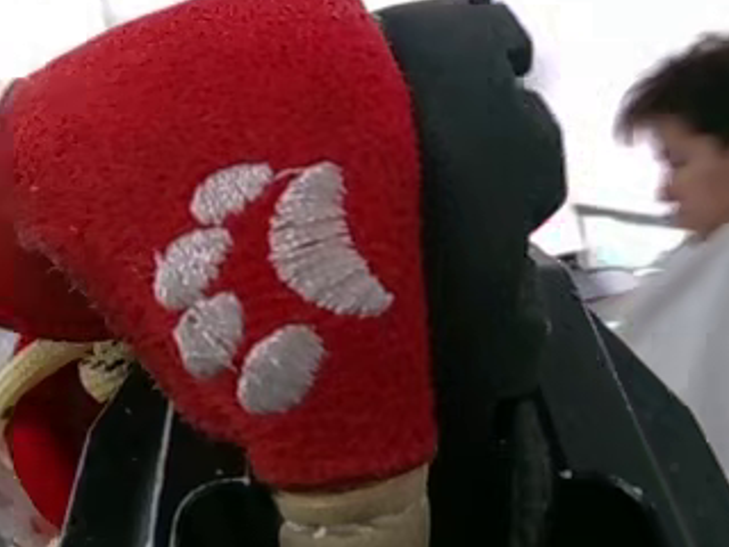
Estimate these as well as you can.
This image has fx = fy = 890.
> Compute the depth of pixel (363,46) in camera coordinates.
5.9 centimeters
> From this vantage point, how far off is pixel (30,274)?
7.5 centimeters
> How far off is pixel (171,523) from whoever took this picture?
6.0 centimeters
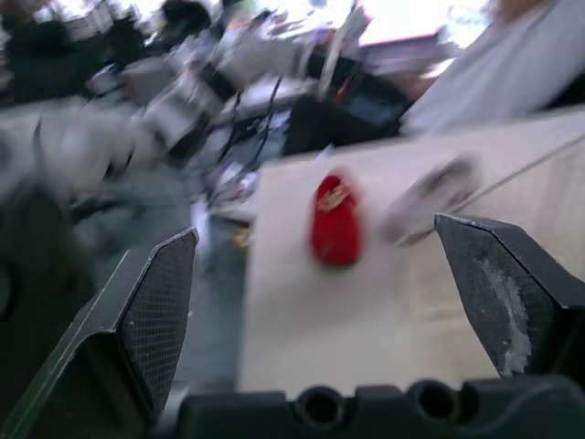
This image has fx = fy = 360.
> Compute the depth of pixel (53,128) in camera coordinates.
33.6 centimeters
> From this vantage point, how far off is pixel (154,270)?
7.4 centimeters
> How far off is pixel (145,297) from whoever took this picture?
6.9 centimeters
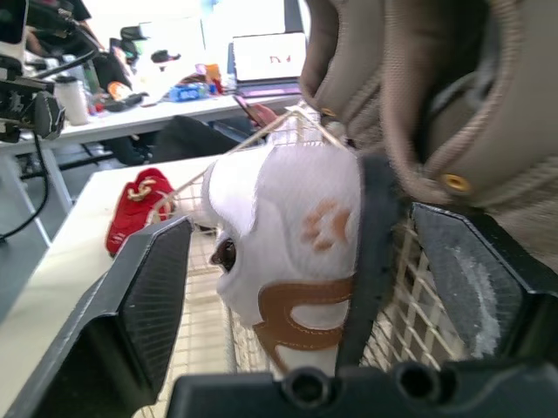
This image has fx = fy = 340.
> Compute the depth of pixel (375,300) in camera coordinates.
11.3 centimeters
> From this vantage point, how far off is pixel (115,246)?
41.7 centimeters
> How far off is pixel (206,379) from whoever took this picture?
4.9 centimeters
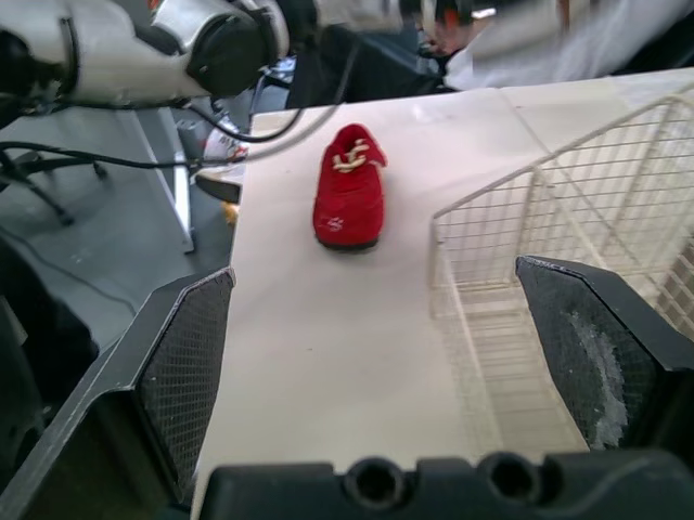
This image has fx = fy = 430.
> Compute the depth of pixel (81,91) in camera coordinates.
27.9 centimeters
> From this vantage point, how far off is pixel (619,42)?
80.1 centimeters
> How far off is pixel (499,116) from whoever took this picture?
57.9 centimeters
